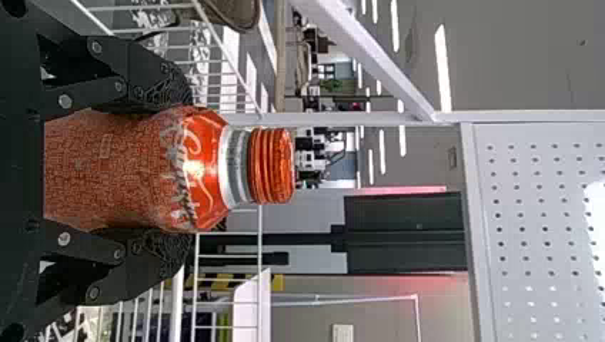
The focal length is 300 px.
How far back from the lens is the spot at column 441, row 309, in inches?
70.4 in

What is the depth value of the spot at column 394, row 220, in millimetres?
1261 mm

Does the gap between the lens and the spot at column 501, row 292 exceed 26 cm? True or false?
true

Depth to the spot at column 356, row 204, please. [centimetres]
130.2 cm

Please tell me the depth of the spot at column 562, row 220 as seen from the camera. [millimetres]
346 mm

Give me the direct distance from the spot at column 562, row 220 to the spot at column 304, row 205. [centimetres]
176.5 cm

